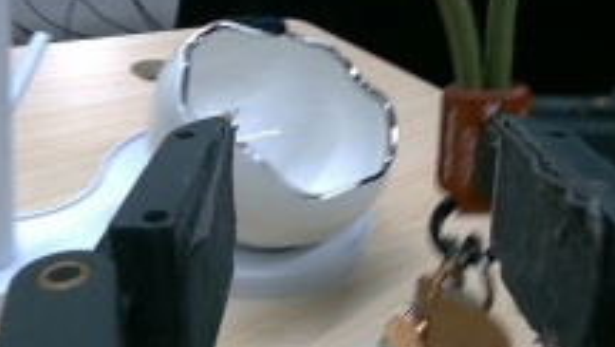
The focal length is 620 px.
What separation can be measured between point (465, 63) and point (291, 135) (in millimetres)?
224

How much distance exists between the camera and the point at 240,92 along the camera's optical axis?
0.375 metres

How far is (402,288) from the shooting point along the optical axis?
359mm

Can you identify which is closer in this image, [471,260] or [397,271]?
[471,260]

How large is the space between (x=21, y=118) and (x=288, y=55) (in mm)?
200

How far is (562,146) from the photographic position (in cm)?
9.3

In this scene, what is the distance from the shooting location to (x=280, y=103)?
1.270 ft

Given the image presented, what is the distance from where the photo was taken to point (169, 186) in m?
0.080

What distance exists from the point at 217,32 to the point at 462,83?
0.600 ft

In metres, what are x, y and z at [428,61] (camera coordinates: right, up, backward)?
(0.245, 0.228, -1.229)

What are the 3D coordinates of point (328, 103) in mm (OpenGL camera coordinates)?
(14, 44, -383)

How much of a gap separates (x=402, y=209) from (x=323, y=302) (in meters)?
0.119

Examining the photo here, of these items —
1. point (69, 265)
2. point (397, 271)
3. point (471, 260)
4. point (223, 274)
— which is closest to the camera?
point (69, 265)

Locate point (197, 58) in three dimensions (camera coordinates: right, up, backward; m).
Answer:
(-0.058, 0.062, -0.326)

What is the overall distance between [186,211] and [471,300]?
13.9 centimetres

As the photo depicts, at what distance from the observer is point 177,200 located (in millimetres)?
77

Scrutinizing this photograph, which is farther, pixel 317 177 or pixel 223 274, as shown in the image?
pixel 317 177

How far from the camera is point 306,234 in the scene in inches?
12.33

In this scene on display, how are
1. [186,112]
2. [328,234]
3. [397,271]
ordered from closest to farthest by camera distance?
[186,112] < [328,234] < [397,271]

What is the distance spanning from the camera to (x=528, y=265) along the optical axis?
0.312 feet

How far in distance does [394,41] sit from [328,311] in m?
1.026

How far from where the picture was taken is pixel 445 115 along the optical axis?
175 millimetres

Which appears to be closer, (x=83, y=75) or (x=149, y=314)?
(x=149, y=314)
